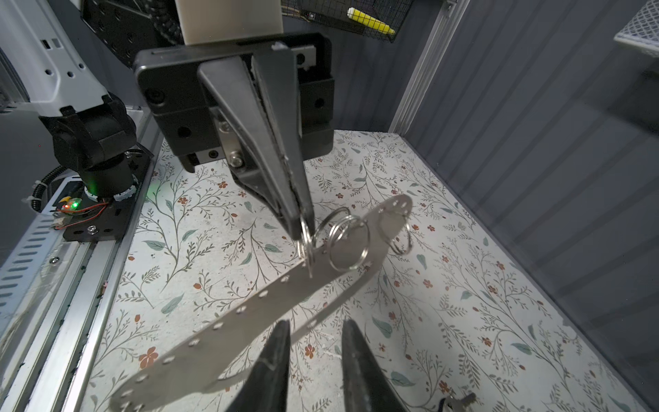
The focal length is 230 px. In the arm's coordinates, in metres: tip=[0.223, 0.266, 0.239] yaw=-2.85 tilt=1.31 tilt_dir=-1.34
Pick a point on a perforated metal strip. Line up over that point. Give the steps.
Perforated metal strip: pixel (250, 307)
Where the gripper would land: below the picture
Error right in the picture ≈ -0.026 m
Error up in the picture ≈ 0.007 m
Picture right, in the arm's axes = (cos(yaw), sin(yaw)) = (cos(-2.85), sin(-2.85)) = (-0.958, -0.287)
Picture up, in the arm's axes = (-sin(yaw), cos(yaw)) = (0.287, -0.958)
Move = error right · picture right + error up · picture up = -0.026 · (-0.958, -0.287) + 0.007 · (0.287, -0.958) = (0.027, 0.001) m
Target = tip + move = (0.223, 0.266) + (0.027, 0.001) = (0.250, 0.267) m
Length of the move = √(0.027² + 0.001²) = 0.027 m
Lined up already (within 0.02 m)? 0.027 ≥ 0.02, so no
